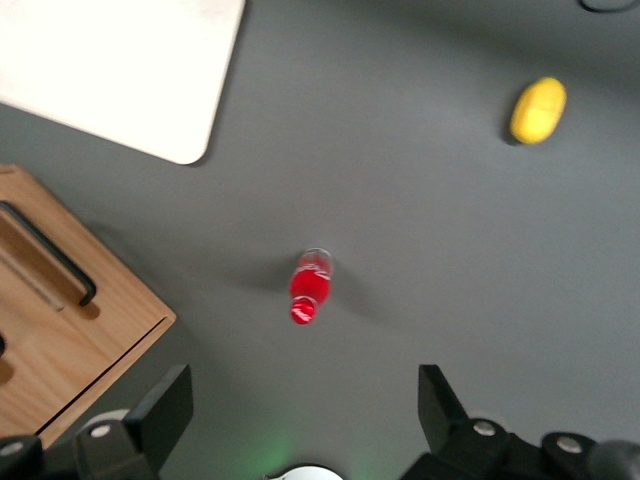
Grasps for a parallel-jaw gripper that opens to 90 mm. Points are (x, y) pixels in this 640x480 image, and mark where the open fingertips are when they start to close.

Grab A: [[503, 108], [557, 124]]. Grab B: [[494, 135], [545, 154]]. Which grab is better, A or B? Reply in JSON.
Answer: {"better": "A", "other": "slips"}

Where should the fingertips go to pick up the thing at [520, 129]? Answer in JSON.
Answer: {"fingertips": [[515, 86], [550, 138]]}

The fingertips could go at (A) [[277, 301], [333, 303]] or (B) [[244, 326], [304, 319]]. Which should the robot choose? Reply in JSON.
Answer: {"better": "A", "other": "finger_hits_object"}

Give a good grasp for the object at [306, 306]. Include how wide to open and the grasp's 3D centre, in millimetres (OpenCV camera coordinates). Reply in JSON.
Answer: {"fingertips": [[284, 299], [325, 308]], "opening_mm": 50, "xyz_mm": [-23, 75, 457]}

